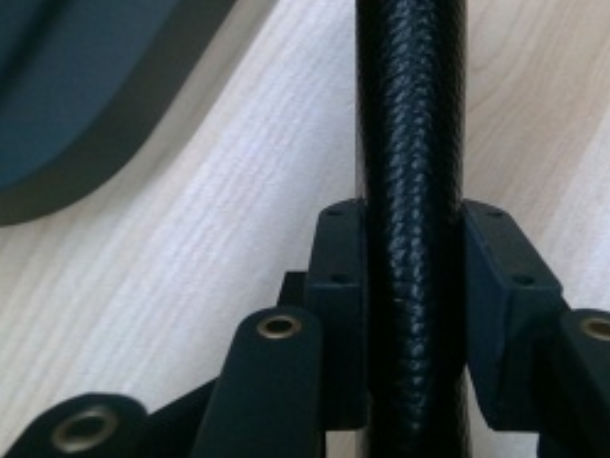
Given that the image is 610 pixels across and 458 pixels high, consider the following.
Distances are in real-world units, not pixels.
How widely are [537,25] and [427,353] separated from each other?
143mm

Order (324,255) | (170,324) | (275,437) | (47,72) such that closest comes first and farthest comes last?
(275,437) < (324,255) < (170,324) < (47,72)

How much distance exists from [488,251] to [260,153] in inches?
4.77

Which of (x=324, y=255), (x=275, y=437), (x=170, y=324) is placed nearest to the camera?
(x=275, y=437)

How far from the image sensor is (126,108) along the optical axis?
0.598ft

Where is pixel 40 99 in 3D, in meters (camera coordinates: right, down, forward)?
(-0.102, -0.051, 0.215)

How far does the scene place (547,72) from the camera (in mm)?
176

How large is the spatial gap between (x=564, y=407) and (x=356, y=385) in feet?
0.099

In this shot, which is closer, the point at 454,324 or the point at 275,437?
the point at 275,437

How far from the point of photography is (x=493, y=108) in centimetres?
17.8

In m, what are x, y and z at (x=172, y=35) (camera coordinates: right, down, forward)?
(-0.044, -0.065, 0.182)

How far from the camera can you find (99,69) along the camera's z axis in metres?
0.212

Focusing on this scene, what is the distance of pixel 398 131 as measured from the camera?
9.6cm

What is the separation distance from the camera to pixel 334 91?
19.1 centimetres

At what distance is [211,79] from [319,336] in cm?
15.3

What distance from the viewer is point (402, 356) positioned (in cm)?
9.1

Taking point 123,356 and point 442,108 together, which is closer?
point 442,108

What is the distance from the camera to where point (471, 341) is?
3.57 inches

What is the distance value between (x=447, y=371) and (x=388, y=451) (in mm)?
17

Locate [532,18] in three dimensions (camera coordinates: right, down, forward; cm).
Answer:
(8.1, -7.5, 18.0)

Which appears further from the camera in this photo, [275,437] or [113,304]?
[113,304]

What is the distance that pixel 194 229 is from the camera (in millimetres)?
194

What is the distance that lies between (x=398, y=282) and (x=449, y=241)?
12 mm
